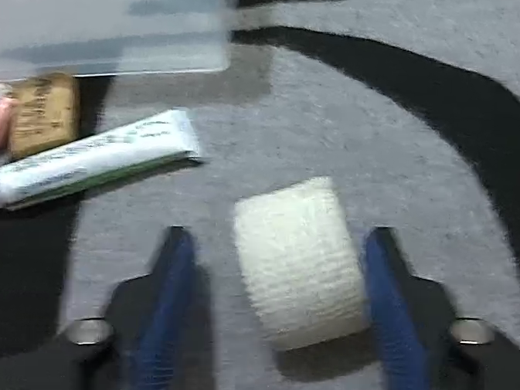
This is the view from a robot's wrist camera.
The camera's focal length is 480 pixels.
(1) If a spotlight sweeping sideways lit the white gauze roll located at (290, 237) first and then the white ointment tube located at (161, 139), which way was it moving, left or right?
a) right
b) left
Solution: b) left
(2) Which side should I shove the white ointment tube located at (161, 139) from, right or left, so it slides out of the frame across the closer side edge?
a) right
b) left
Solution: a) right
